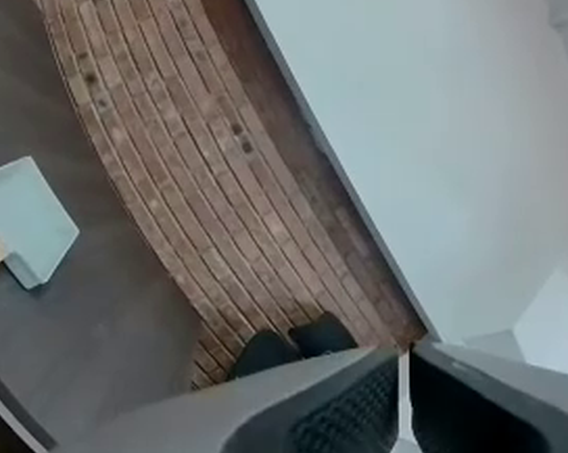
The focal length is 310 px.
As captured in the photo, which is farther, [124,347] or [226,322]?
[226,322]

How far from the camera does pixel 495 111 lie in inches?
43.74

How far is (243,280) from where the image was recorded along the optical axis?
1142 millimetres

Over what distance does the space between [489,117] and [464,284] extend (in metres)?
0.75

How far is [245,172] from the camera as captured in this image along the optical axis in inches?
43.70

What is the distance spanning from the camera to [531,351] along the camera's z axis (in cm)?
103.7

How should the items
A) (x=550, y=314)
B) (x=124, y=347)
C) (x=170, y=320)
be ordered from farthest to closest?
(x=550, y=314)
(x=170, y=320)
(x=124, y=347)

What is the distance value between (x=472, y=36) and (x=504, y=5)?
14.11 inches

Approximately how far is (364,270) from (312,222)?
11.31 inches

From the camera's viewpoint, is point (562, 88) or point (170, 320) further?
point (562, 88)

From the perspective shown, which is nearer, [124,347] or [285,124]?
[124,347]

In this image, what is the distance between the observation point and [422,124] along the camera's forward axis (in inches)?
41.55

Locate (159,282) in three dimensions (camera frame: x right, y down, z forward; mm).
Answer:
(-364, 163, 965)

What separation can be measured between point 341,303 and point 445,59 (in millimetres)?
1080

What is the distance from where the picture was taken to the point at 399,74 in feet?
3.34

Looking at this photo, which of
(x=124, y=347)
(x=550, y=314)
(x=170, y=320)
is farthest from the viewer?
(x=550, y=314)

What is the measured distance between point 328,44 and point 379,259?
2.723 feet

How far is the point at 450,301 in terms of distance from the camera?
3.766 ft

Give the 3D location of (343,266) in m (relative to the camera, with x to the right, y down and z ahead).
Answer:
(0.221, 0.154, 1.205)

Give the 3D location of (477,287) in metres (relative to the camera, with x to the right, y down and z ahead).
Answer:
(0.796, 0.282, 1.164)

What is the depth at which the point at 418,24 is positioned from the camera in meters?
1.01

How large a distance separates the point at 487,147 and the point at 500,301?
0.70 m

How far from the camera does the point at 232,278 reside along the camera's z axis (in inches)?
44.72
